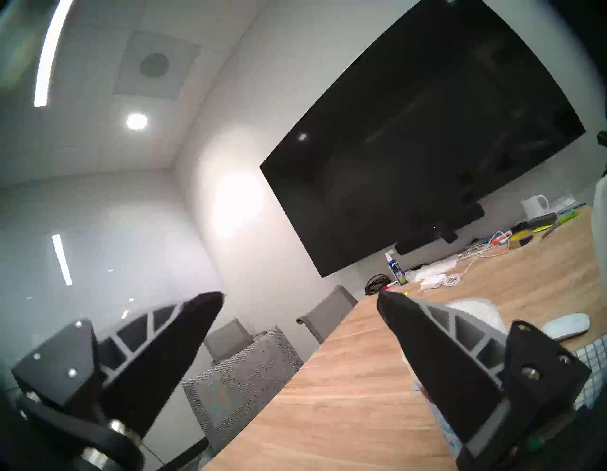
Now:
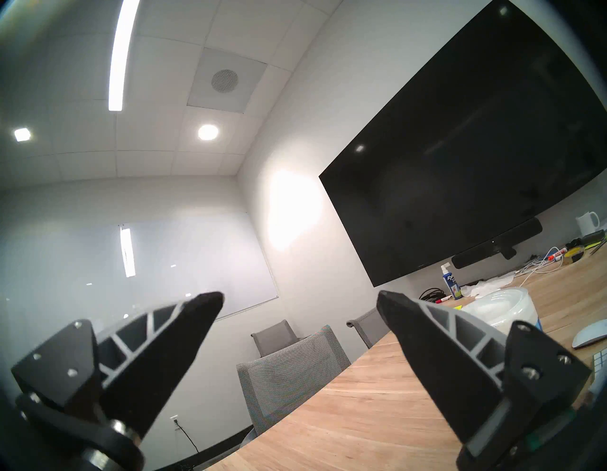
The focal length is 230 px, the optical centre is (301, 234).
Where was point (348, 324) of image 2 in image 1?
[298, 321]
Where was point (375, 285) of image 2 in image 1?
[323, 276]
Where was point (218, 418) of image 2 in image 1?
[177, 429]
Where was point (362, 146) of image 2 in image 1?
[305, 135]
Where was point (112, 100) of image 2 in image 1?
[37, 96]
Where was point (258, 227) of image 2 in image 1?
[198, 223]
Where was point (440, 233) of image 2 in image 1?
[383, 221]
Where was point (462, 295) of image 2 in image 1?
[407, 281]
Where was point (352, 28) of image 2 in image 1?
[292, 11]
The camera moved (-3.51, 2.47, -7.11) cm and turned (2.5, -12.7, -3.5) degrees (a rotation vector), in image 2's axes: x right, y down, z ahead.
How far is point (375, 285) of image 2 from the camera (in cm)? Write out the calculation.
In image 1: (323, 276)
Lens distortion: small
Without the rotation = (323, 276) rotated by (-2.5, 12.7, 3.5) degrees = (374, 292)
Parallax in y = 292 - 285 = 7 px, too small to triangulate
Depth by eye ≈ 158.8 cm
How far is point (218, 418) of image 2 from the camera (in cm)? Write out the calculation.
In image 1: (177, 429)
Lens distortion: too large to triangulate
Depth by eye ≈ 186.9 cm
